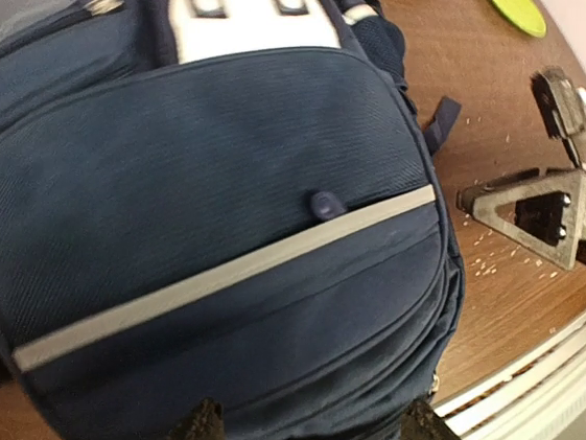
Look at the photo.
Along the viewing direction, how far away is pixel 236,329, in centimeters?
14.2 cm.
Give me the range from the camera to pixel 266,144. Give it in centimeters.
16.1 cm.
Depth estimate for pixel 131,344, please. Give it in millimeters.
126 mm.
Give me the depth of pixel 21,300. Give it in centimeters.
11.4 cm.
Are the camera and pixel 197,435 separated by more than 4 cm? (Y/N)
Y.
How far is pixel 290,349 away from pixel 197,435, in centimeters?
8.1 cm.
